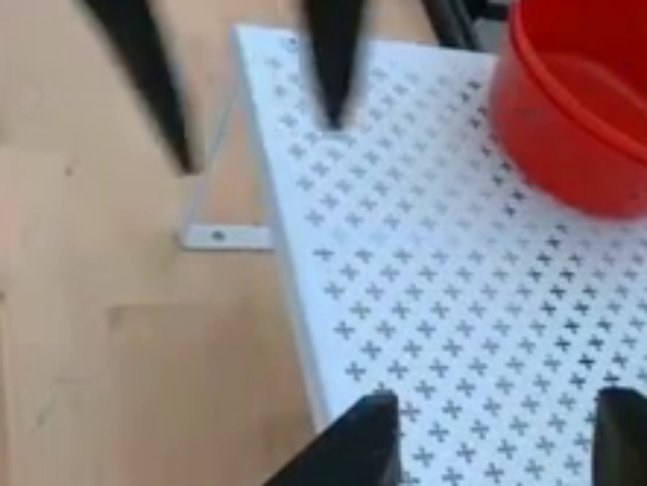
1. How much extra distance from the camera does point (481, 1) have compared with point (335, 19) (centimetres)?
about 55.2 cm
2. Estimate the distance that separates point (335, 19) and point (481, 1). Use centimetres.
about 58.5 cm
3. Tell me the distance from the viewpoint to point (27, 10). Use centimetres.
about 56.4 cm
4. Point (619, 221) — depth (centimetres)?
about 40.6 cm
